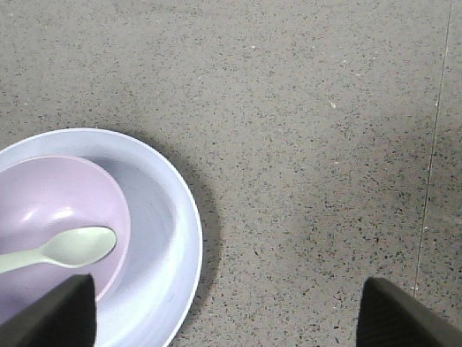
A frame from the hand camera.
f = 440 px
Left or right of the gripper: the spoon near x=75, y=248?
The spoon near x=75, y=248? left.
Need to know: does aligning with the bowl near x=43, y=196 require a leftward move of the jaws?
yes
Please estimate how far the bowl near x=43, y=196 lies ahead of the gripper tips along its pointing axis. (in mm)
That'd be 234 mm.
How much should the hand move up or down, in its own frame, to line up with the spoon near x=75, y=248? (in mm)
Shift 89 mm down.
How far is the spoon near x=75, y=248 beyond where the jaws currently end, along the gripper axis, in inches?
About 8.0 in along the axis.
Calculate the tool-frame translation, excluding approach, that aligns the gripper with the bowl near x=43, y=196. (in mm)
It's 150 mm left and 59 mm down in the gripper's frame.
